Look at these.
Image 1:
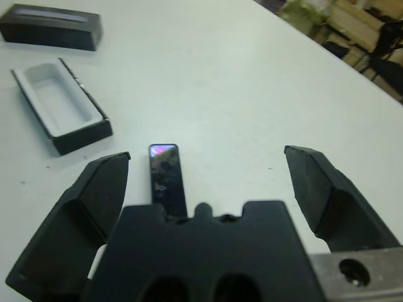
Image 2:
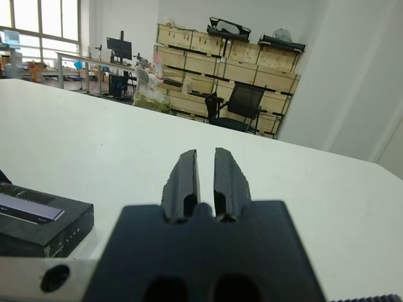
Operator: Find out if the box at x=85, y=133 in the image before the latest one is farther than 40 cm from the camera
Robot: Nope
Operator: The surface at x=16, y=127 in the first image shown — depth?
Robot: The surface at x=16, y=127 in the first image shown sits about 16.8 cm away.
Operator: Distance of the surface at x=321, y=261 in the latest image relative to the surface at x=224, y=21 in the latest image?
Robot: I get 267.3 cm.
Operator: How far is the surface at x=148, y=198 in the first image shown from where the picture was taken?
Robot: Roughly 16.3 cm.
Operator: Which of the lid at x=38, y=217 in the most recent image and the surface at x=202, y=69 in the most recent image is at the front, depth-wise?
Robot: The lid at x=38, y=217 in the most recent image, I think.
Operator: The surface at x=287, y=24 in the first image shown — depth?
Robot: I'd say 51.1 cm.
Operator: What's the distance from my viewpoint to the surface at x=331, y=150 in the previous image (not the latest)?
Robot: The surface at x=331, y=150 in the previous image (not the latest) sits about 26.0 cm away.
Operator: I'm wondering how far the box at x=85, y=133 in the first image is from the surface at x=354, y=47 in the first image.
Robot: It comes to 236.8 cm.
